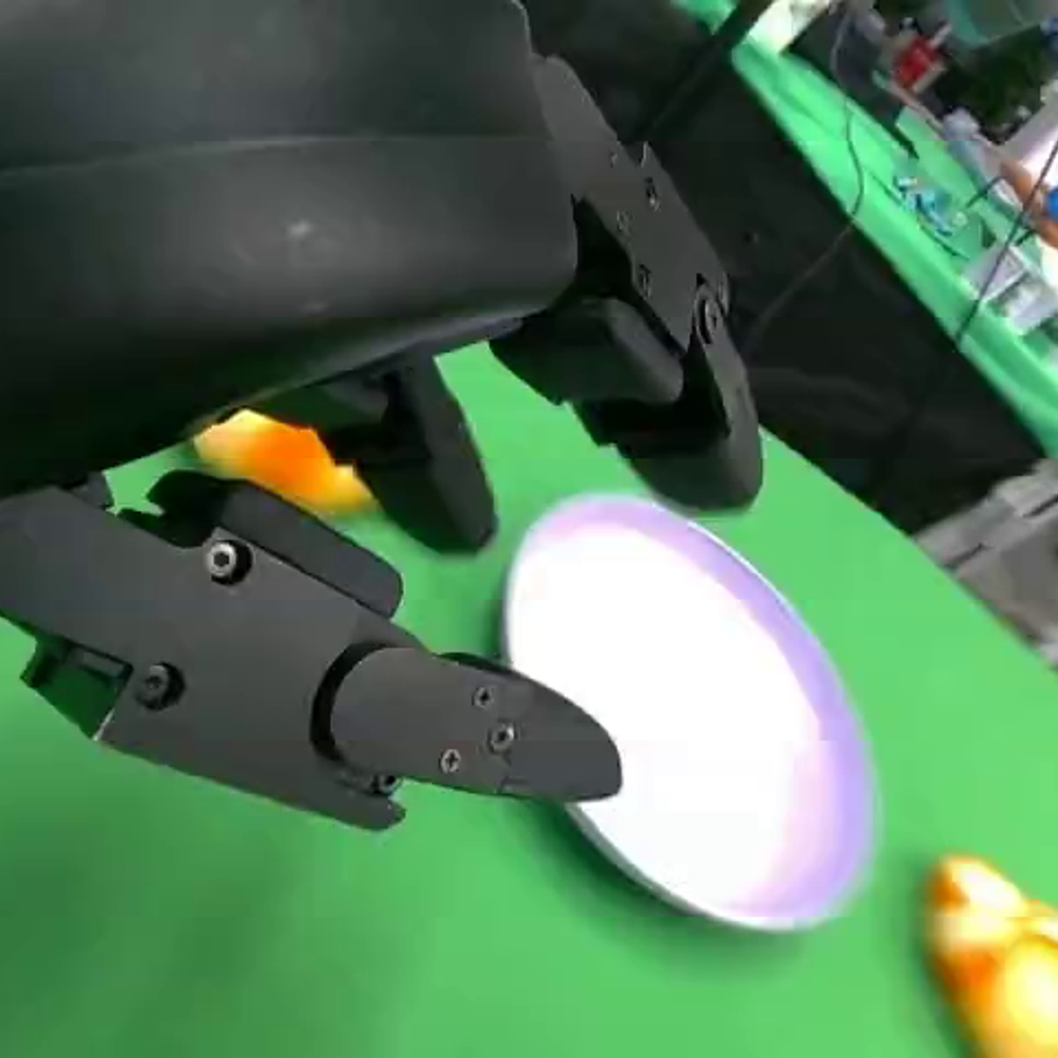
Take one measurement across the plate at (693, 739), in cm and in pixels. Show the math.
Actual size ~ 19.1 cm
Edges: (607, 497), (778, 931)
Size in pixels = sqrt((778 - 607)**2 + (931 - 497)**2) = 466 px
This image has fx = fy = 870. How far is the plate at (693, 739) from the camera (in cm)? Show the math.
Distance = focal length * actual size / size in pixels = 870 * 19.1 / 466 = 35.7 cm
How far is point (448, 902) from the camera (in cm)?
26.1
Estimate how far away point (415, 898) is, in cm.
25.6
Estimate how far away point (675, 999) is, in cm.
28.9
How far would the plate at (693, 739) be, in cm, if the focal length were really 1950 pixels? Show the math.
Distance = focal length * actual size / size in pixels = 1950 * 19.1 / 466 = 79.9 cm
